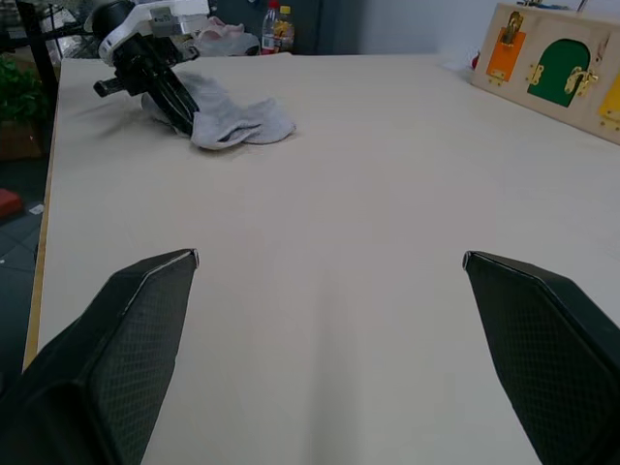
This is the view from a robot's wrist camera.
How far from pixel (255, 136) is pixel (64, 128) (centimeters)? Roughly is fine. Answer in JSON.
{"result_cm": 19}

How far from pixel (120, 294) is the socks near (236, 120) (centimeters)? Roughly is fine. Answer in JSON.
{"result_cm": 36}

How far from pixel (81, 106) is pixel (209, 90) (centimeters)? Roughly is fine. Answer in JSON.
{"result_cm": 14}

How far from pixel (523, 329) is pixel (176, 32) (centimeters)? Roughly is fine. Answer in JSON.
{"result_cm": 37}

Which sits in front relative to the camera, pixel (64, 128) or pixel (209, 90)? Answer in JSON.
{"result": "pixel (64, 128)"}

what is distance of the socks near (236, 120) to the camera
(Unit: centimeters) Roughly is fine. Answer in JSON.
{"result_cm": 41}

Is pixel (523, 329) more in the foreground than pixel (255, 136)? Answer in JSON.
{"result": true}

